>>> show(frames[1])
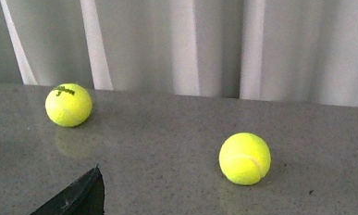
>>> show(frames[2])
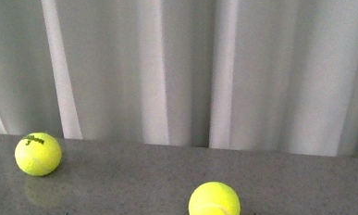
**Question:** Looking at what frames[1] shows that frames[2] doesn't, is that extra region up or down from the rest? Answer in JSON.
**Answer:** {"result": "down"}

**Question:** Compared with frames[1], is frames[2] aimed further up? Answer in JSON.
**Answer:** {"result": "yes"}

